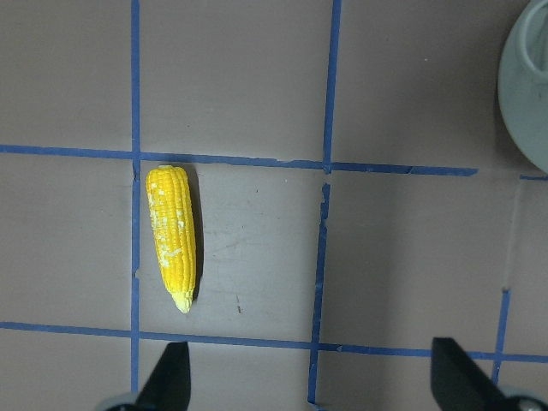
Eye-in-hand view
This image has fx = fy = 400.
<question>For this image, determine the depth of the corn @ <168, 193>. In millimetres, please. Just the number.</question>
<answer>460</answer>
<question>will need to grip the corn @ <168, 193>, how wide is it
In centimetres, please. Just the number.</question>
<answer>4.6</answer>
